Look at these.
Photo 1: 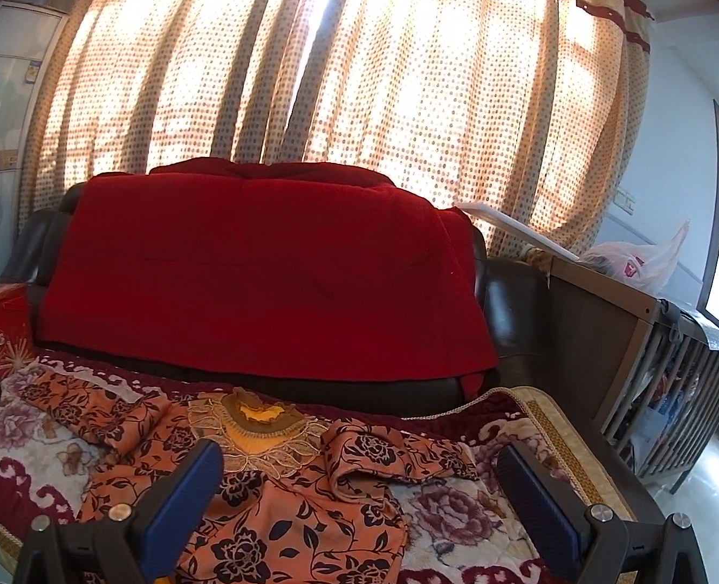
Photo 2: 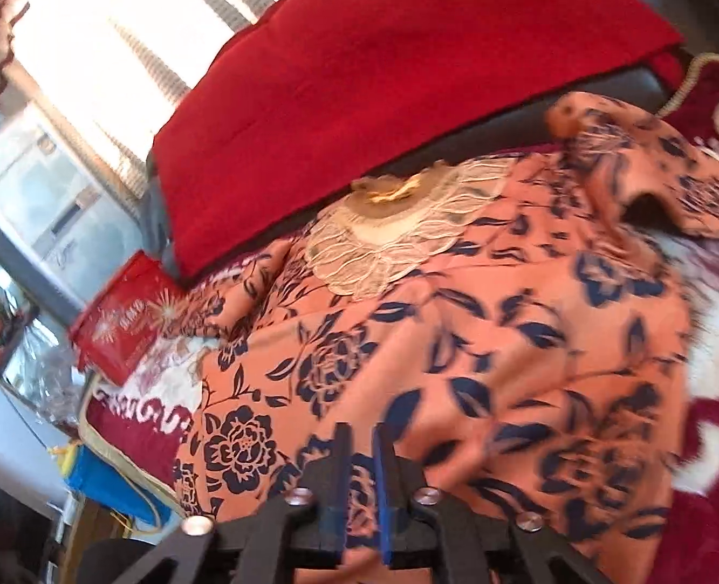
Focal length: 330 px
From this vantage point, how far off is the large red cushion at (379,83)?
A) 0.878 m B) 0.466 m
B
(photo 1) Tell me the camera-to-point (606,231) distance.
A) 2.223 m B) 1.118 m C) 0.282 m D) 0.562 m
B
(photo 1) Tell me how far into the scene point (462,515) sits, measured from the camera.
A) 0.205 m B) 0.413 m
B
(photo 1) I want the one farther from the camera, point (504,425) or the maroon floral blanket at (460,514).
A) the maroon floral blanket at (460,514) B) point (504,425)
B
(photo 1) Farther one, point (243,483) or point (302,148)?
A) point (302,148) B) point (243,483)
A
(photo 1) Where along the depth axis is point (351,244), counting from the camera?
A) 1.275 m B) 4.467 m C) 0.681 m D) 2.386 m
C
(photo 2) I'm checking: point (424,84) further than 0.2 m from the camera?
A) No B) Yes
B
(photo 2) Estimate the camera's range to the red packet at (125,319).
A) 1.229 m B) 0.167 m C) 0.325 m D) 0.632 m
D
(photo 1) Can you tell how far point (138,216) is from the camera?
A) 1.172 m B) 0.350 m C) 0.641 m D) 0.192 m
C
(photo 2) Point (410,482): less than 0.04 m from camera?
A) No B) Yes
A
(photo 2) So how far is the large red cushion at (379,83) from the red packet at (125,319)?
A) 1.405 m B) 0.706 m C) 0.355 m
B
